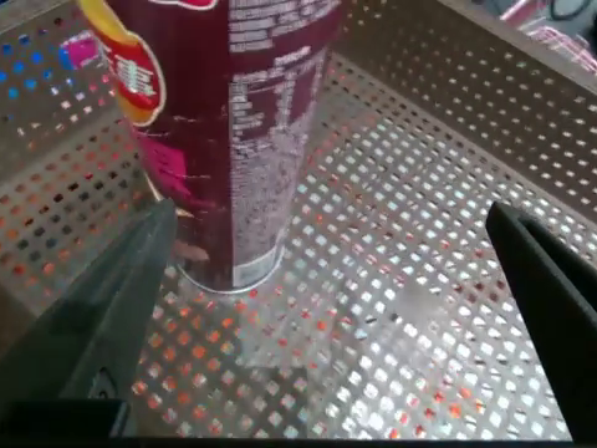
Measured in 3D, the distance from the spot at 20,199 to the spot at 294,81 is 224 mm.
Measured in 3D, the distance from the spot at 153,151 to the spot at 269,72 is 54 mm.
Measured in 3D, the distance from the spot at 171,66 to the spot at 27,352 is 72 mm.
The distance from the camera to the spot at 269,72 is 109 mm.
